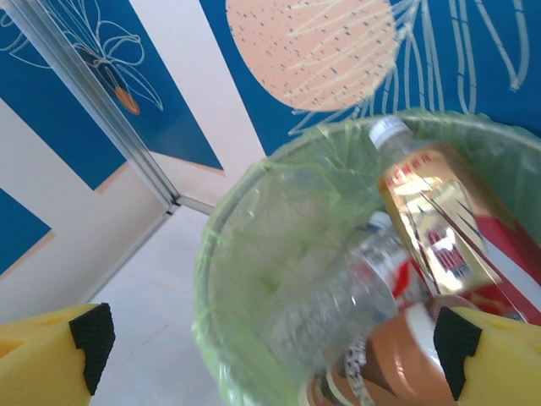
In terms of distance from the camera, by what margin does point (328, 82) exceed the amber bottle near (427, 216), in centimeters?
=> about 8.9 centimeters
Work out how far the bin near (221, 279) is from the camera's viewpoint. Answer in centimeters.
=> about 26.1 centimeters
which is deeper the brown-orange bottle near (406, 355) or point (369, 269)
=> point (369, 269)
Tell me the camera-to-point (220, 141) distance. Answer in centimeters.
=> about 52.6 centimeters
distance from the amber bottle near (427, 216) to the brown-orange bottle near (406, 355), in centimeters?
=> about 9.8 centimeters
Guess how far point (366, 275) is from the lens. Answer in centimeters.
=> about 26.3 centimeters
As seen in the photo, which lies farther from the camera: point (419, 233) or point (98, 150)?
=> point (98, 150)
